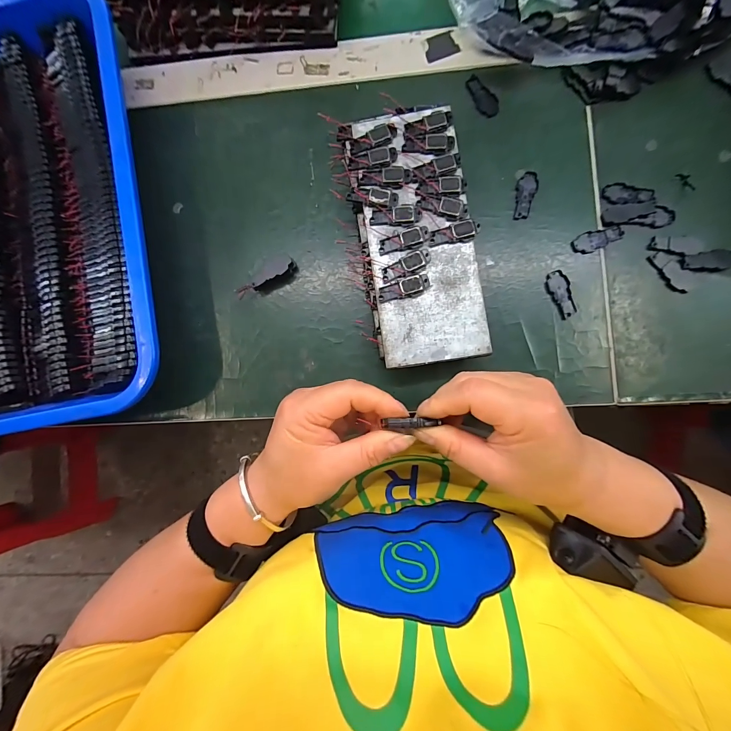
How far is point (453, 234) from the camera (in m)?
0.244
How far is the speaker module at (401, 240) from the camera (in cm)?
25.0
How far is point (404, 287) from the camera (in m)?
0.245
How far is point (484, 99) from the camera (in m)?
0.280
